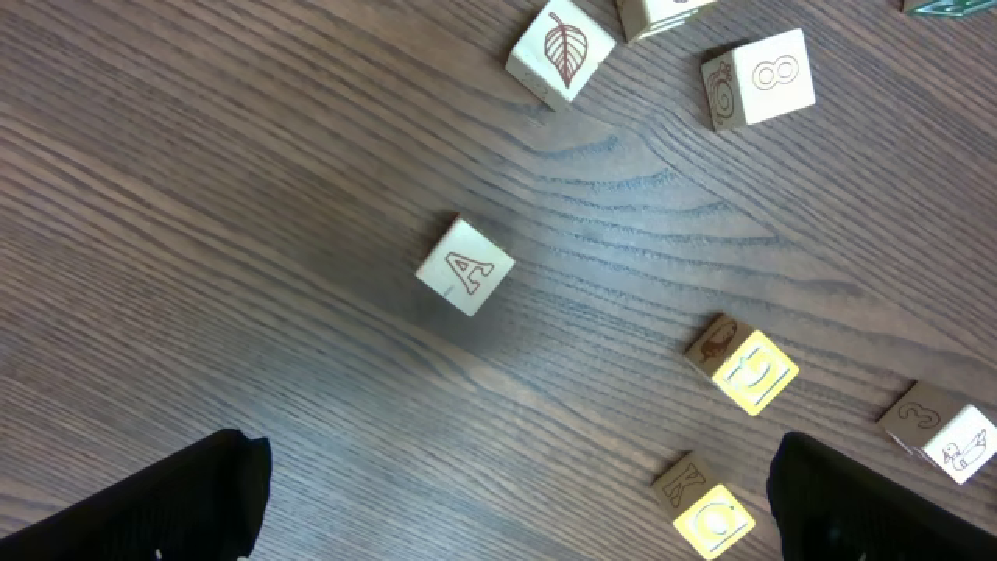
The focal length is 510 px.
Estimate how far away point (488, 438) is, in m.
0.253
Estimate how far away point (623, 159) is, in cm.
23.3
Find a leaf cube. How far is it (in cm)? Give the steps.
Position in the image: (563, 50)
Opposite edges: (529, 29), (590, 77)
Size in the image = sqrt((590 - 529)**2 + (77 - 29)**2) = 78 px
Actual size ~ 3.0 cm
Distance from the camera = focal length * actual size / size in the image = 510 * 3.0 / 78 = 19.6 cm
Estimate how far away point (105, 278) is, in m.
0.228
